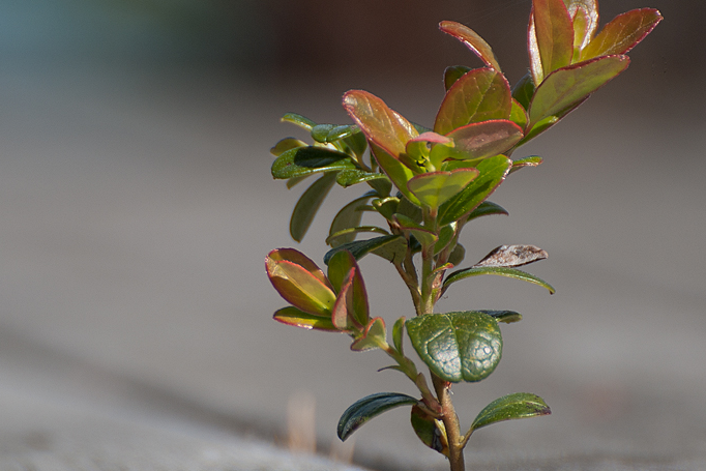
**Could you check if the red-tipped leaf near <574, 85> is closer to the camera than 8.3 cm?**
no

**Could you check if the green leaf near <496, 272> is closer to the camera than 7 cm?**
no

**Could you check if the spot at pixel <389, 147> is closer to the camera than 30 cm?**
yes

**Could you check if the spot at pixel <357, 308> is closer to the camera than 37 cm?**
yes

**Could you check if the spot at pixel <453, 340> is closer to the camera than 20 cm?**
yes

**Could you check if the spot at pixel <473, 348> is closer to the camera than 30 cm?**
yes

